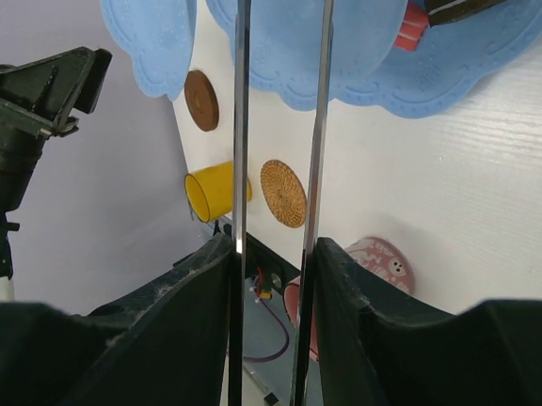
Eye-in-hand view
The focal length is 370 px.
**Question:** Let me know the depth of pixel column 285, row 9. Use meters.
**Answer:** about 0.251 m

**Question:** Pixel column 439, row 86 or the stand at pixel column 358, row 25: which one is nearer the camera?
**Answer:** the stand at pixel column 358, row 25

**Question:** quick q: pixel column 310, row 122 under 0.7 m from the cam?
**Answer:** yes

